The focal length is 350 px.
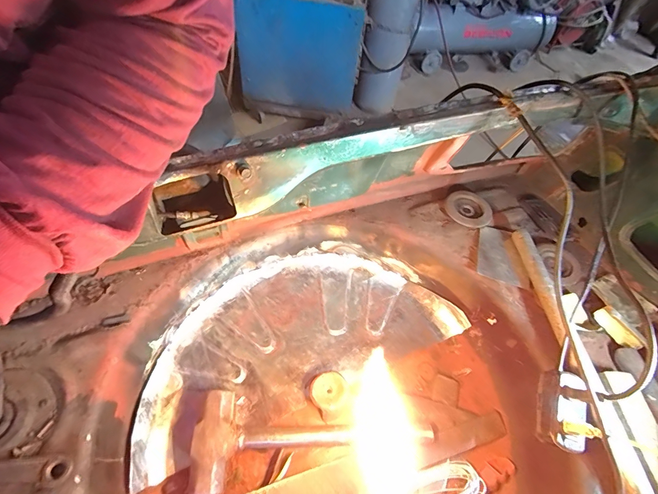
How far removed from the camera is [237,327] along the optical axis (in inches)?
24.31

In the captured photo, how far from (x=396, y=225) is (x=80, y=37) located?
0.511 meters

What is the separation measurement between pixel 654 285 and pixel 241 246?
26.56 inches

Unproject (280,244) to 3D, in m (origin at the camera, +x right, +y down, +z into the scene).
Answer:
(-0.090, -0.005, 0.647)

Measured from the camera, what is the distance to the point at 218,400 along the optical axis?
0.505 m

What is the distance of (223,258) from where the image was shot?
0.582 m

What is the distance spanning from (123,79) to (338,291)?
0.523 meters

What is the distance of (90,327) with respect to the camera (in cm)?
47.6

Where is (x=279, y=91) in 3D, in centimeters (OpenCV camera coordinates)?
(-28.0, -87.6, 195.7)

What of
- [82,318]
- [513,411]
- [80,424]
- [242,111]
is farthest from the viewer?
[242,111]

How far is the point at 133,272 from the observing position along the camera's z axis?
0.527m

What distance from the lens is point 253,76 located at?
1945mm

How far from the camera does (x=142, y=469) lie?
0.469 m

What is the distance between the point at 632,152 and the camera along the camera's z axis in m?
0.545

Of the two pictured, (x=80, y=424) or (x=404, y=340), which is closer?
(x=80, y=424)

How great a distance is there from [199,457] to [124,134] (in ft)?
1.428

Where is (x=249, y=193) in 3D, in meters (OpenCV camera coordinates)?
(-0.081, -0.054, 0.353)

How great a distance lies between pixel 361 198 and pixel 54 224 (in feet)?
1.668

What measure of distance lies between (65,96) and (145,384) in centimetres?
45.6

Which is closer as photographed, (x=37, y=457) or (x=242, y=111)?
(x=37, y=457)

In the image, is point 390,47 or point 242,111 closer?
point 390,47

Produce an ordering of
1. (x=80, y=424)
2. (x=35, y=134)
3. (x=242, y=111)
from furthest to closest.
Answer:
(x=242, y=111) > (x=80, y=424) > (x=35, y=134)

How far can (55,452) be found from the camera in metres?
0.390
